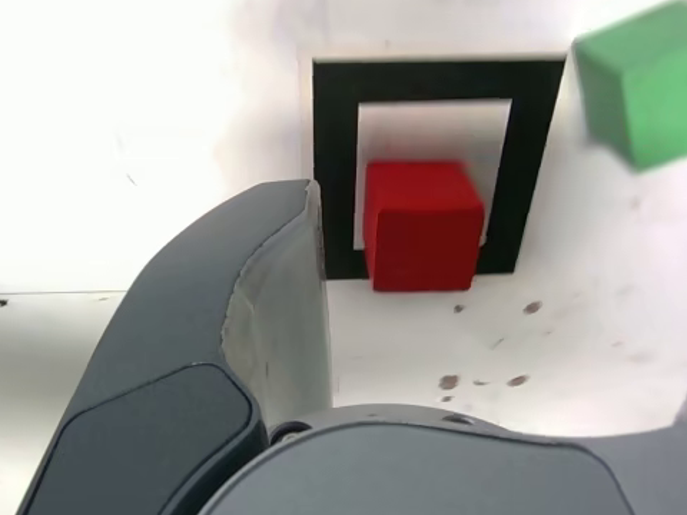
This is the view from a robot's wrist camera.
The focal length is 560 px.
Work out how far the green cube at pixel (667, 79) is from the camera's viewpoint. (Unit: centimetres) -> 18.2 cm
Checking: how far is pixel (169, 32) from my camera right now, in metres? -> 0.196 m
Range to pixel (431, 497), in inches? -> 2.2 in
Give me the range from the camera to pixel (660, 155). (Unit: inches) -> 7.8 in
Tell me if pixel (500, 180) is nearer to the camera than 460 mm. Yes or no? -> Yes
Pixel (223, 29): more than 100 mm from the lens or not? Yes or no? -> Yes
